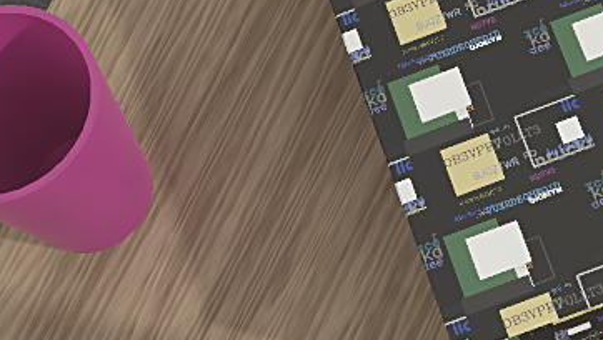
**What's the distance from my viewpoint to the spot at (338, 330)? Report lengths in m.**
around 0.580 m

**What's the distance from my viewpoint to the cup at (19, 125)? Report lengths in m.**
around 0.606 m

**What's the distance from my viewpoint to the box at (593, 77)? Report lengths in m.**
around 0.523 m

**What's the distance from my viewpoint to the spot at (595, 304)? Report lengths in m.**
around 0.495 m

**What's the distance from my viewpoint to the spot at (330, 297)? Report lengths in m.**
around 0.585 m

